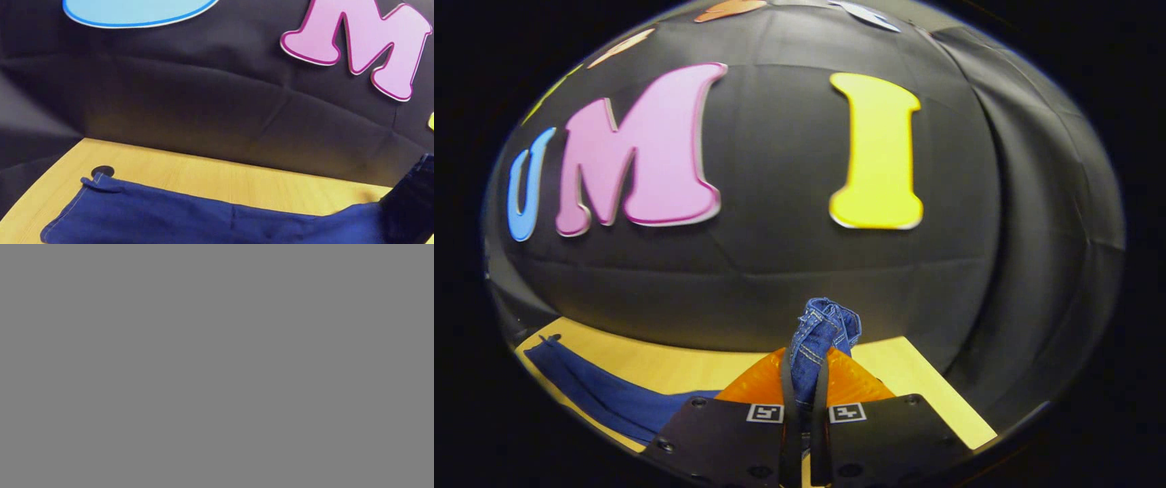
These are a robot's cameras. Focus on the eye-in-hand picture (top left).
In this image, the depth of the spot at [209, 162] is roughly 20 inches.
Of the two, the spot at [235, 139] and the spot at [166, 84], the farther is the spot at [235, 139].
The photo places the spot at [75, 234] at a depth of 10 inches.
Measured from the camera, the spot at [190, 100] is 16 inches away.
